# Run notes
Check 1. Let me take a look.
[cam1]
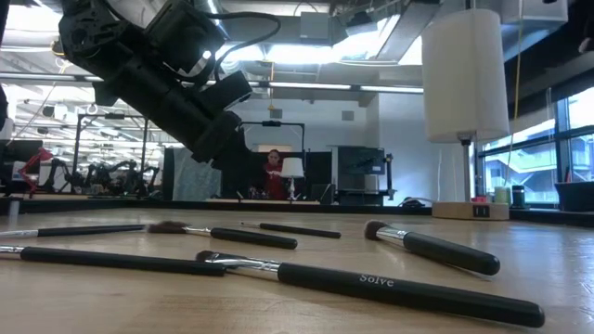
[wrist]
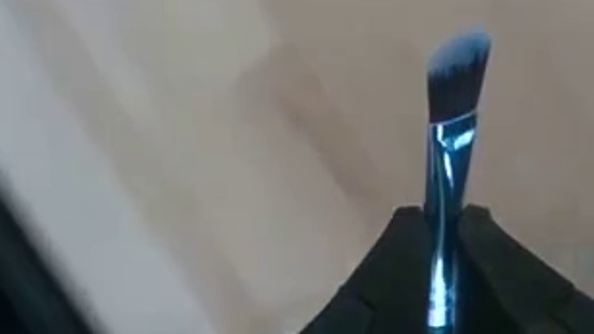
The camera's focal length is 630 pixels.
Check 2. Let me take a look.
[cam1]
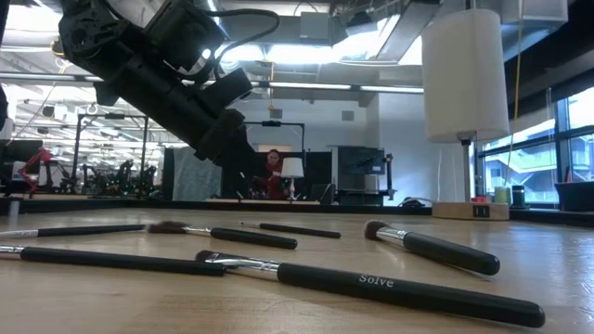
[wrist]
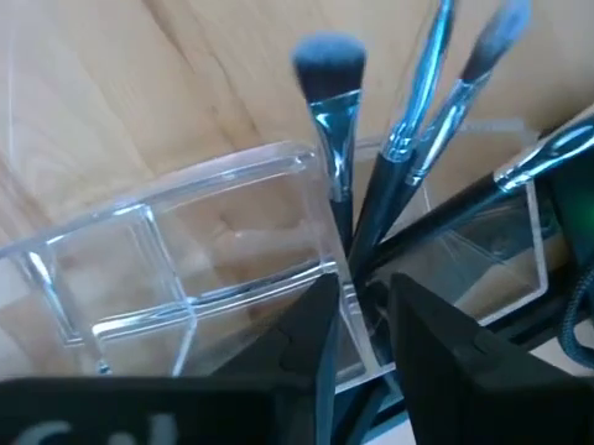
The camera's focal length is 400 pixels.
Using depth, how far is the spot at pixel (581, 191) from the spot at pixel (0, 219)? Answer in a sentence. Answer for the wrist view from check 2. The distance from the spot at pixel (581, 191) to the spot at pixel (0, 219) is 268 mm.
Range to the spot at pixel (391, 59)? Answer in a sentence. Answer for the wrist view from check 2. The camera is separated from the spot at pixel (391, 59) by 182 mm.
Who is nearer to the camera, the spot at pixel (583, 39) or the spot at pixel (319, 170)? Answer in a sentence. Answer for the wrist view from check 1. Looking at the spot at pixel (583, 39) and the spot at pixel (319, 170), the camera sits closer to the spot at pixel (583, 39).
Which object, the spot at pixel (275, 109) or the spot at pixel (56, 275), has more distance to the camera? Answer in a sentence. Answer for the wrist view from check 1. In terms of distance to the camera, between the spot at pixel (275, 109) and the spot at pixel (56, 275) the larger belongs to the spot at pixel (56, 275).
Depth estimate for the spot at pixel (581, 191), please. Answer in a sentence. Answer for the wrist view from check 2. Looking through the camera, the spot at pixel (581, 191) is about 178 mm away.
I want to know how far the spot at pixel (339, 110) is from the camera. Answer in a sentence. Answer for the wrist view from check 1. The camera is separated from the spot at pixel (339, 110) by 312 mm.
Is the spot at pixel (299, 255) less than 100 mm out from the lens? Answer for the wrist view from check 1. No.
